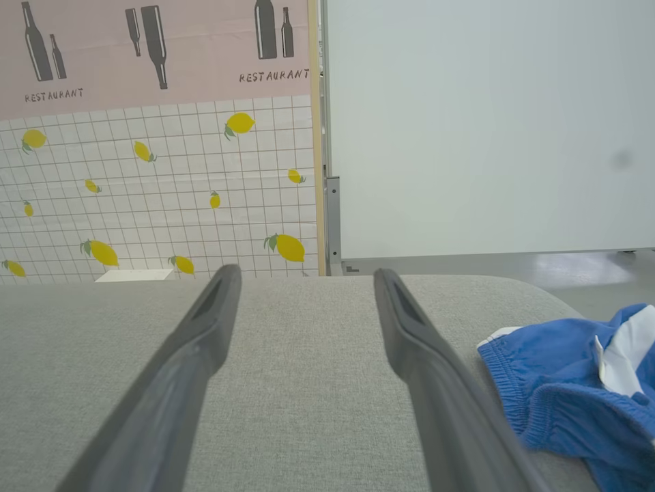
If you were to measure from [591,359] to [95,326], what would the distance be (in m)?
0.471

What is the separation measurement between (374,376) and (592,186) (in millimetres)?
1160

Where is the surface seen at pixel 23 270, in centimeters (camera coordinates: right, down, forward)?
(-101.0, 8.4, 101.5)

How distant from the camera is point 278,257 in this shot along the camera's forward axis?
0.999 meters

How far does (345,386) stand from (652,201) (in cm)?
134.0

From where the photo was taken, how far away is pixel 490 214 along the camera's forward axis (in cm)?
113.5

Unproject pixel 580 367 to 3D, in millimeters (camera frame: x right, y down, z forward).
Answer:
(181, 87, 254)

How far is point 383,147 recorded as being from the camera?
1045 millimetres

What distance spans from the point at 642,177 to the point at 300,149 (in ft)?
3.485

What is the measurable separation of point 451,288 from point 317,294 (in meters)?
0.174

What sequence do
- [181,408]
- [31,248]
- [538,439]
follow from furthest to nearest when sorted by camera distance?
[31,248] → [538,439] → [181,408]

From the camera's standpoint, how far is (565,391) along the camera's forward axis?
0.722ft

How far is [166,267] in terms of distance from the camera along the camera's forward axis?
1.013 m

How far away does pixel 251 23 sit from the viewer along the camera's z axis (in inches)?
30.31

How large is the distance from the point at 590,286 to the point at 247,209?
1135mm

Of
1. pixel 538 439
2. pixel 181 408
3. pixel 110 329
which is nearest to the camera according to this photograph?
pixel 181 408

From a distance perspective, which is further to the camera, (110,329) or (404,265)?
(404,265)

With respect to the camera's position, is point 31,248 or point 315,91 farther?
point 31,248

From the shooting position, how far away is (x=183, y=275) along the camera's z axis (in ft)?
3.355

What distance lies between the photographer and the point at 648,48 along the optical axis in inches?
37.73

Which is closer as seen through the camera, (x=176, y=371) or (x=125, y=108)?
(x=176, y=371)

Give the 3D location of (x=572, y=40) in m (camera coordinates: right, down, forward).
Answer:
(0.665, -0.557, 0.948)

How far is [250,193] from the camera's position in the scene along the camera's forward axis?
3.034 feet
